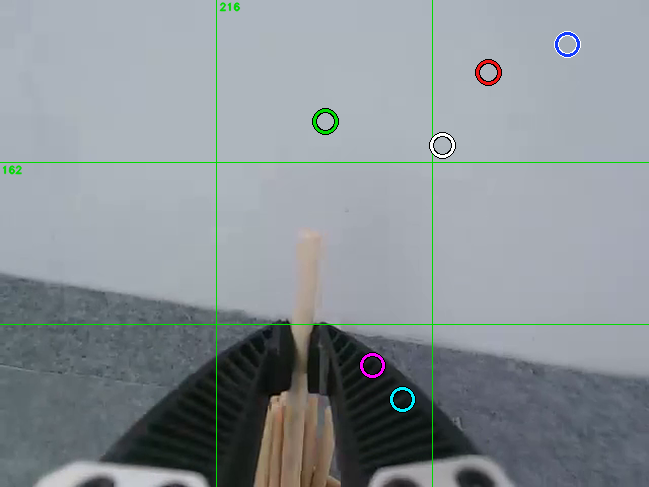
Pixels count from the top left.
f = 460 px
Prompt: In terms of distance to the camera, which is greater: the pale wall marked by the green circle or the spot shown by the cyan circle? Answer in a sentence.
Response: Of the pale wall marked by the green circle and the spot shown by the cyan circle, the one farther from the camera is the pale wall marked by the green circle.

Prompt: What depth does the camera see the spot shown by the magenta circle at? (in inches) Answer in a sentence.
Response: As far as I can tell, the spot shown by the magenta circle is 4.1in from the camera.

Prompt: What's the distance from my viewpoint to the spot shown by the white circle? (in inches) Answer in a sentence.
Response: The depth at the spot shown by the white circle is 12.9in.

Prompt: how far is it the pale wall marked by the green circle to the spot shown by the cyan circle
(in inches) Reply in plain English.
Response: Straight-line distance, the pale wall marked by the green circle to the spot shown by the cyan circle: 9.9in.

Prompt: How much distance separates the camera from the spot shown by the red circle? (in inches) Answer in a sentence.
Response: The depth of the spot shown by the red circle is 11.8in.

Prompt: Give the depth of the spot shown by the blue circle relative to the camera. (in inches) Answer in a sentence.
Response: The spot shown by the blue circle appears at a camera distance of 11.5in.

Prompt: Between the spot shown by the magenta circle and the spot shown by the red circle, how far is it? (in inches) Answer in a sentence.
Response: Between the spot shown by the red circle and the spot shown by the magenta circle, the distance is 10.1in.

